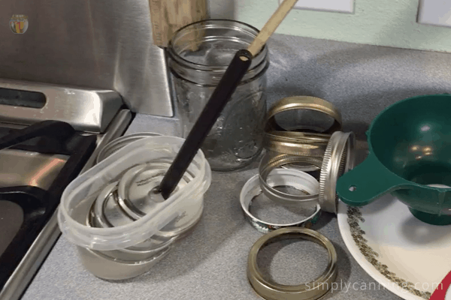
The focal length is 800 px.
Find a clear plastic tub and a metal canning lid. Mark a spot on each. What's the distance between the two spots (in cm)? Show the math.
Clear plastic tub: pixel (136, 228), depth ≈ 62.6 cm
Metal canning lid: pixel (119, 218), depth ≈ 66.9 cm
Offset across the image ≈ 2.0 cm
Depth offset = 66.9 - 62.6 = 4.3 cm
Distance = √(offset across the image² + depth offset²) = √(2.0² + 4.3²) = 4.7 cm
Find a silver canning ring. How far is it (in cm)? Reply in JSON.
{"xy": [335, 167], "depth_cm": 66.1}
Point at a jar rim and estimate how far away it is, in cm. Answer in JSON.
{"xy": [206, 67], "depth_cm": 68.5}
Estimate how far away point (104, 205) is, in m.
0.68
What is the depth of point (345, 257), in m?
0.67
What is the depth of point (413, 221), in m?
0.68
